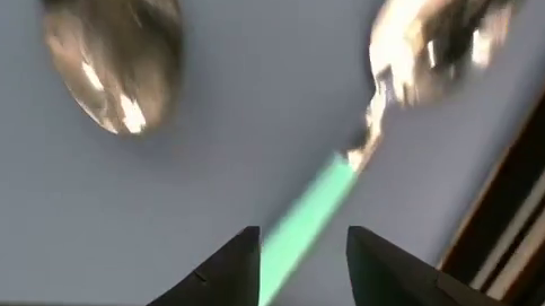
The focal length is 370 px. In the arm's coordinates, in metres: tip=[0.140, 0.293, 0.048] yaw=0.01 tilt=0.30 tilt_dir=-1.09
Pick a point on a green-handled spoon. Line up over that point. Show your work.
Green-handled spoon: pixel (441, 25)
Where the gripper would land: (291, 168)
Error right in the picture ≈ 0.052 m
Error up in the picture ≈ 0.050 m
Picture right, in the arm's axes = (cos(yaw), sin(yaw)) = (cos(0.01), sin(0.01)) = (1.000, 0.010)
Picture up, in the arm's axes = (-sin(yaw), cos(yaw)) = (-0.010, 1.000)
Move = error right × picture right + error up × picture up = 0.052 × (1.000, 0.010) + 0.050 × (-0.010, 1.000) = (0.051, 0.051) m
New position = tip + move = (0.140, 0.293) + (0.051, 0.051) = (0.191, 0.344) m
Length of the move = √(0.051² + 0.051²) = 0.072 m
Lined up to begin with (within 0.02 m)? 0.072 ≥ 0.02, so no
